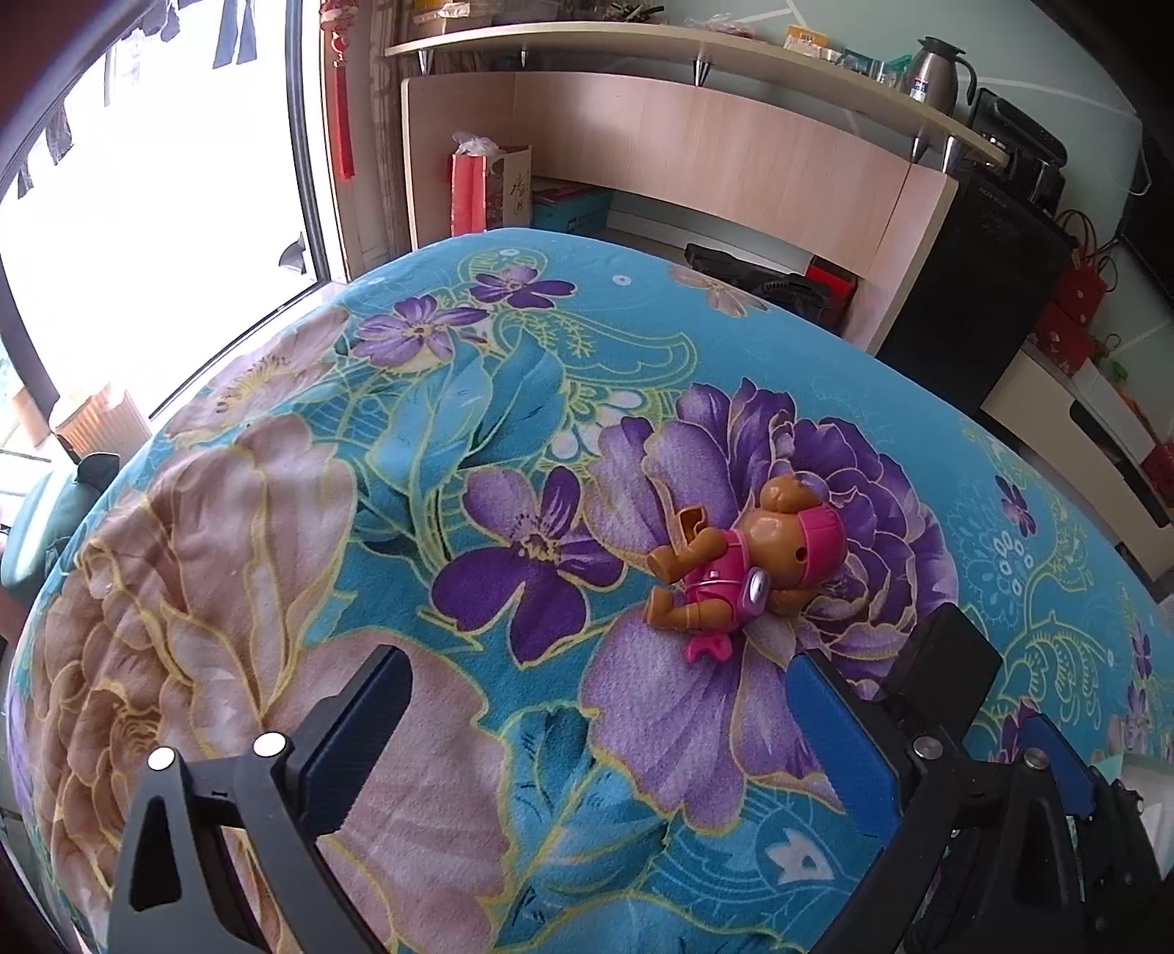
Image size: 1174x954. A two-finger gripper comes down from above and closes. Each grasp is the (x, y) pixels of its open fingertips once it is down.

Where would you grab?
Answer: [[688, 519], [780, 643]]

